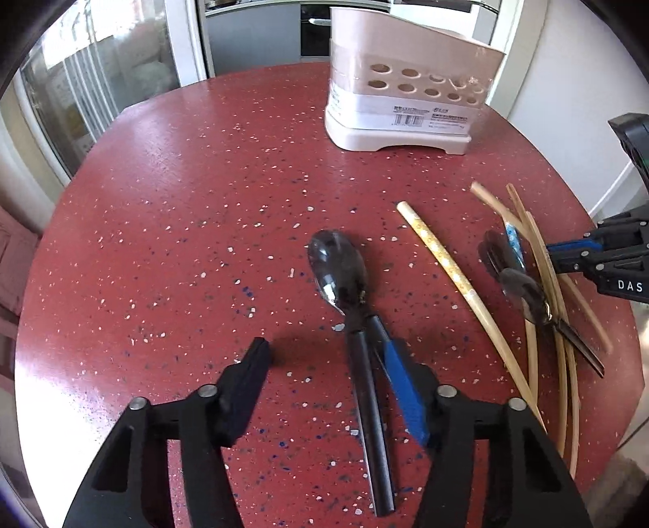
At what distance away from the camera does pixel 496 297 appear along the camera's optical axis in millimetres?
140

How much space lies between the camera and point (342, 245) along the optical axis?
0.137 metres

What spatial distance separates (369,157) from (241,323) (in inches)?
6.64

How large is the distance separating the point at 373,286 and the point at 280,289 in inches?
2.08

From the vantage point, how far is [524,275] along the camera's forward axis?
0.422 ft

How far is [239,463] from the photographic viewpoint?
94 millimetres

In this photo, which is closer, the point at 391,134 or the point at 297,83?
the point at 391,134

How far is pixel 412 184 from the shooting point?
0.185 m

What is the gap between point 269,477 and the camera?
0.091 m

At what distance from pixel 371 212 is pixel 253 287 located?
9.3 centimetres

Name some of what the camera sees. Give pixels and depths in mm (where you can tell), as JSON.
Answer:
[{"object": "pink utensil holder", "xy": [410, 101], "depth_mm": 158}, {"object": "red table", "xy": [182, 210], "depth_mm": 165}, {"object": "single patterned chopstick", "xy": [450, 272], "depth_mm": 141}, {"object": "kitchen counter", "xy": [252, 24]}]

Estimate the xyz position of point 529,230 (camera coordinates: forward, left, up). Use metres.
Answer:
(0.150, -0.162, 0.038)

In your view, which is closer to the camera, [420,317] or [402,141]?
[420,317]

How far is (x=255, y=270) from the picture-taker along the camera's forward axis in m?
0.144

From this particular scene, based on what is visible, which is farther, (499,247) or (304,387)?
(499,247)

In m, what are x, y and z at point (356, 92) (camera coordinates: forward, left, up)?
(0.152, -0.022, 0.141)

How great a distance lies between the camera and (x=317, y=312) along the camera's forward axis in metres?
0.133

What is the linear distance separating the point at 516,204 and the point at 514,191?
14 mm
